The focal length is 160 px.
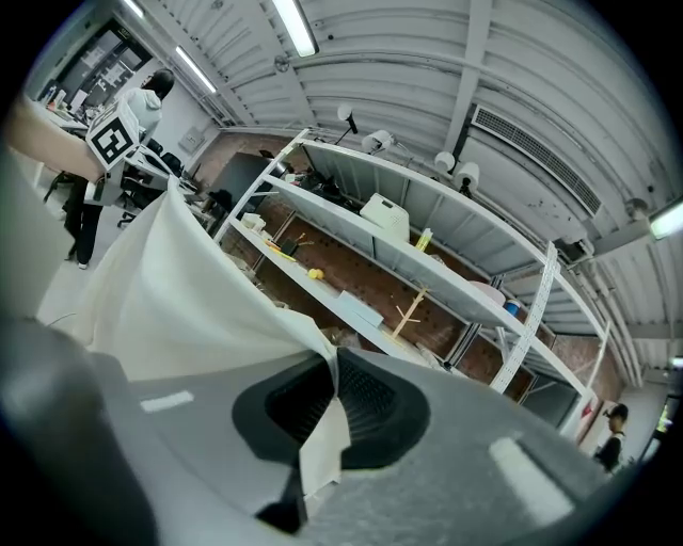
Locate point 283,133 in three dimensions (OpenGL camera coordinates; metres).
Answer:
(-0.878, 2.189, -2.056)

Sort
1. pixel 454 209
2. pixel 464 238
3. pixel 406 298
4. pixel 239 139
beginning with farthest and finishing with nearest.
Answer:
pixel 239 139 → pixel 406 298 → pixel 464 238 → pixel 454 209

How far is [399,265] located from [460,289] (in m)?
0.44

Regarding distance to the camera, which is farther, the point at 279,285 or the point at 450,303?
the point at 279,285

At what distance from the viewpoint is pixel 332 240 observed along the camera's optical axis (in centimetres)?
151.4

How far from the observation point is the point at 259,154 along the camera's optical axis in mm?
2139

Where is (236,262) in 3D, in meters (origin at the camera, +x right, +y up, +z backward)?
(-0.842, 0.058, -1.205)

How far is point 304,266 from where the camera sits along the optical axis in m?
1.53

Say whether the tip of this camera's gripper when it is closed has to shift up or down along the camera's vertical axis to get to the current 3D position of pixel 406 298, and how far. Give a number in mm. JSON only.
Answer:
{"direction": "down", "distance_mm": 180}

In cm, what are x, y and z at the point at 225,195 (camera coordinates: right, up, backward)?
(-122.5, 81.1, -145.7)

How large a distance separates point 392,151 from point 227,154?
10.685 feet

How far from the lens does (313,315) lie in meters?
1.42

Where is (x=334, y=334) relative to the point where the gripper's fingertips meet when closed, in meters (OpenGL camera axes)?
(-0.014, -0.329, -0.805)

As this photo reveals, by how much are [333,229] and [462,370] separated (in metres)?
1.61

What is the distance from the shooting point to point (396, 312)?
4.112 ft

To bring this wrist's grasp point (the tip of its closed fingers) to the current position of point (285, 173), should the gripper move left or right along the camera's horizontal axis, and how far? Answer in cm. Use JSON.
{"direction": "left", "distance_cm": 45.8}

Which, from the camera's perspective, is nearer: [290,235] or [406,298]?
[406,298]

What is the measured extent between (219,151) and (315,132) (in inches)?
107.30

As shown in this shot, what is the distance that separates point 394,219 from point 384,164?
1.220ft

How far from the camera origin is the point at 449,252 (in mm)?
1172

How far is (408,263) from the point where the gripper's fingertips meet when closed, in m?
0.85

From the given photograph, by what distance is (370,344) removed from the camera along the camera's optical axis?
123.8 cm

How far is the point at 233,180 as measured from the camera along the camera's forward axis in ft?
4.84

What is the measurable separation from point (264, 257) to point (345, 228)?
1.00 m

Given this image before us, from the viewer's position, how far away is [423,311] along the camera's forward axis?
3.946 feet

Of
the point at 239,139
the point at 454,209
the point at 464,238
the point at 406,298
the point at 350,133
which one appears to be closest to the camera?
the point at 454,209

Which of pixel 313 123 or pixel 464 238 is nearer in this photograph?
pixel 464 238
